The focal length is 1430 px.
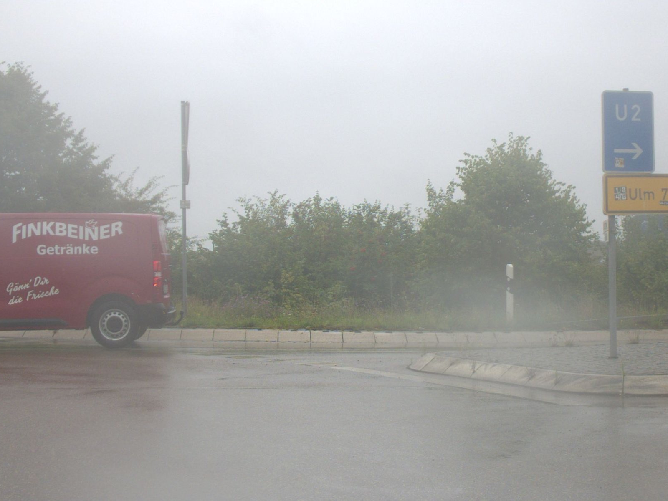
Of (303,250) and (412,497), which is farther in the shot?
(303,250)

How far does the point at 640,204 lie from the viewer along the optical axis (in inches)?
620

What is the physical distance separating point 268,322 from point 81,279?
417 centimetres

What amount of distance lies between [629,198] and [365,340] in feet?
24.9

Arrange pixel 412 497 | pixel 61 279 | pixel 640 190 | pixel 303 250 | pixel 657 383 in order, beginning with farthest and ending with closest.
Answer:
pixel 303 250 → pixel 61 279 → pixel 640 190 → pixel 657 383 → pixel 412 497

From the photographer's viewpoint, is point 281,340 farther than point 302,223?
No

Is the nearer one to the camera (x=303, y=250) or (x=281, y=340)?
(x=281, y=340)

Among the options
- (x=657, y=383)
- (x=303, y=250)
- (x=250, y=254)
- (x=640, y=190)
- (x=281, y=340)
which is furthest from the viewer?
(x=303, y=250)

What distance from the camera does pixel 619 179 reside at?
1577 cm

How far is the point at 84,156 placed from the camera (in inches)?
1245

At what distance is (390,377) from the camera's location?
623 inches

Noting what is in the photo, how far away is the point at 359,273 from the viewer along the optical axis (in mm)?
35071

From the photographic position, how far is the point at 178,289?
20.1m

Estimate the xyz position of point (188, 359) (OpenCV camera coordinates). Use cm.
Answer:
(-182, 136, 1800)

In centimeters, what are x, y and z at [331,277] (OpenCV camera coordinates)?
(-7, 68, 3644)

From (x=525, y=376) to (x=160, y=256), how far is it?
702cm

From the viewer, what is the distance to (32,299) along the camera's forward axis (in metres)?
19.9

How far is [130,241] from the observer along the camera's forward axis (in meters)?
20.1

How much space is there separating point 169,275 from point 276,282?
429 inches

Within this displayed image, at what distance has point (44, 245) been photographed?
2001 centimetres

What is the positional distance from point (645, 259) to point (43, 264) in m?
18.0

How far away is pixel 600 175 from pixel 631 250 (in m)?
24.6

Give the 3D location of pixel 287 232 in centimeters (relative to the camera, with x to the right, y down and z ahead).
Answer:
(-103, -39, 3158)
